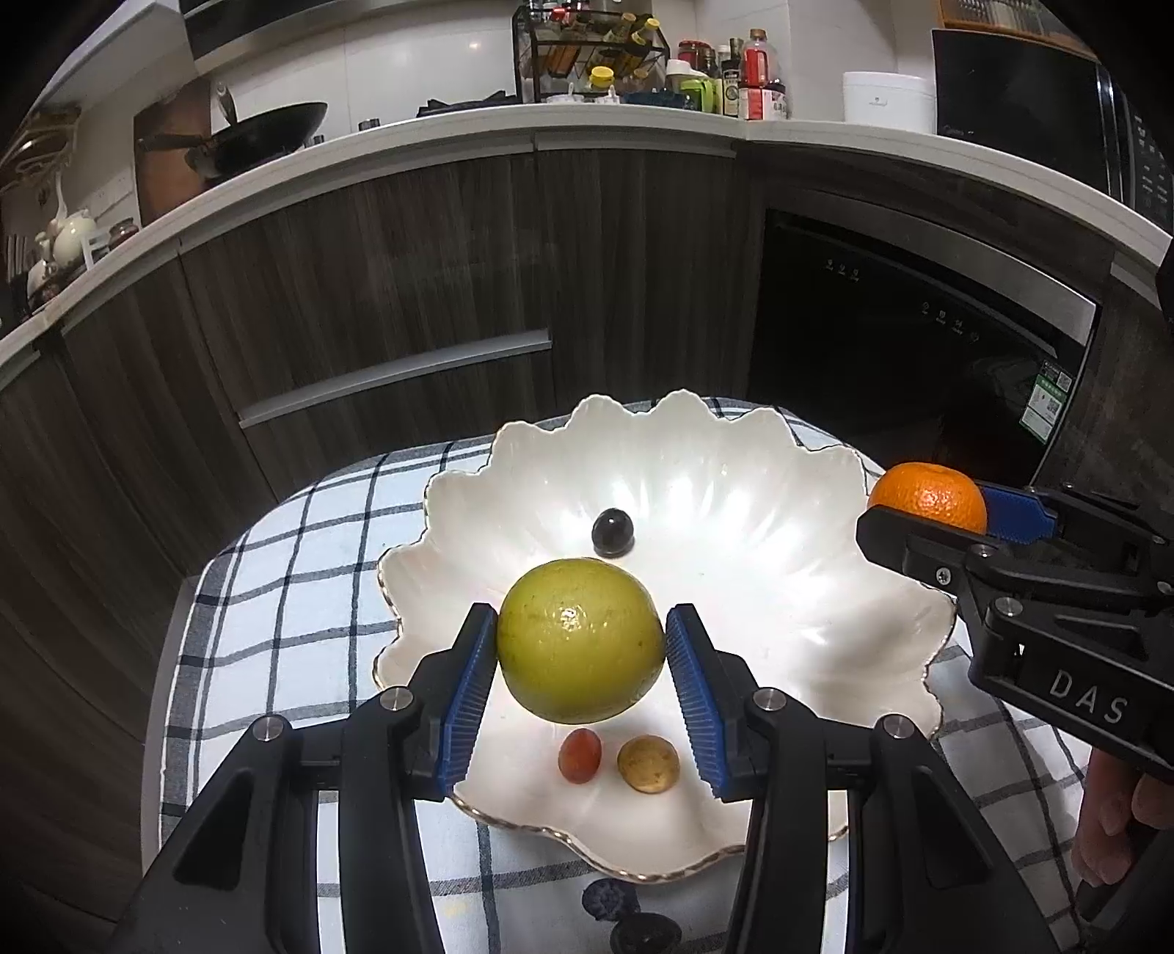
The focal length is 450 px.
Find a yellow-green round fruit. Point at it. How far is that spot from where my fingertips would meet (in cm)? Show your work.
Where the fingertips would meet: at (581, 616), depth ≈ 13.1 cm
Yellow-green round fruit: at (582, 639), depth ≈ 9.9 cm
Forward = object depth − fingertip depth = 9.9 − 13.1 = -3.2 cm
Right of the fingertips ≈ 0.0 cm
Down from the fingertips ≈ -0.3 cm
Distance = √(forward² + right² + down²) = √((-3.2)² + 0.0² + (-0.3)²) = 3.2 cm
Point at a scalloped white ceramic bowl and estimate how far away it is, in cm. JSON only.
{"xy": [808, 529], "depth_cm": 25.7}
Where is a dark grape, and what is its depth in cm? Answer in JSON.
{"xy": [613, 533], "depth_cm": 27.0}
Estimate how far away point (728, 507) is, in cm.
29.0
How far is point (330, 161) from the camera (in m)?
0.41
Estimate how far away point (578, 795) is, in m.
0.16
